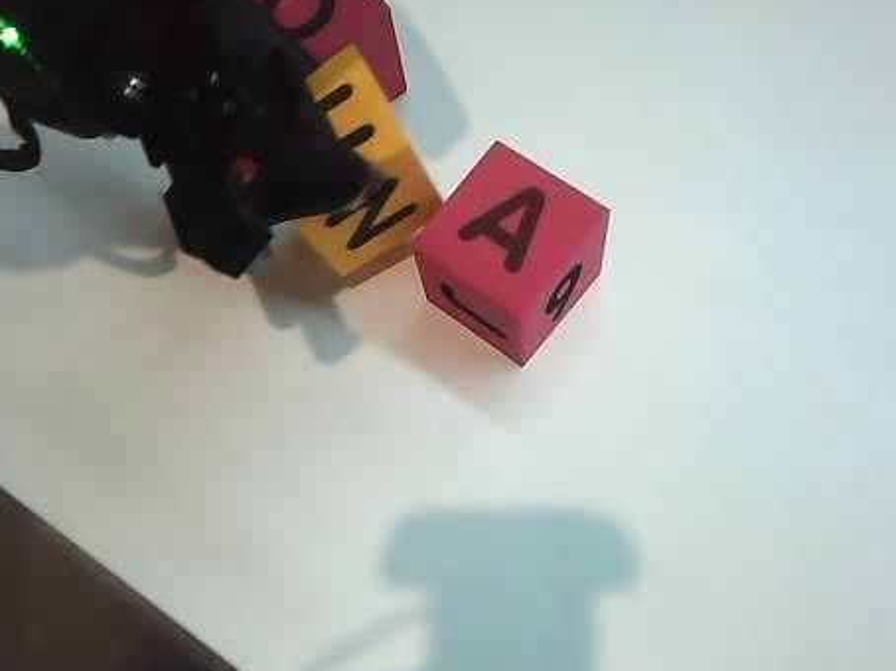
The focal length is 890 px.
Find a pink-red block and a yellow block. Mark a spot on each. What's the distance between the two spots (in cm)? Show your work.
Pink-red block: at (510, 251), depth ≈ 31.5 cm
Yellow block: at (405, 198), depth ≈ 33.5 cm
Offset in the image plane ≈ 4.3 cm
Depth offset = 33.5 − 31.5 = 2.0 cm
Distance = √(offset in the image plane² + depth offset²) = √(4.3² + 2.0²) = 4.7 cm
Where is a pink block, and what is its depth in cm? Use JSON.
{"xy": [320, 0], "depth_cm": 35.7}
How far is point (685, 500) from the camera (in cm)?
33.2
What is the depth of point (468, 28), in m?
0.402
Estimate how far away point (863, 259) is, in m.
0.344
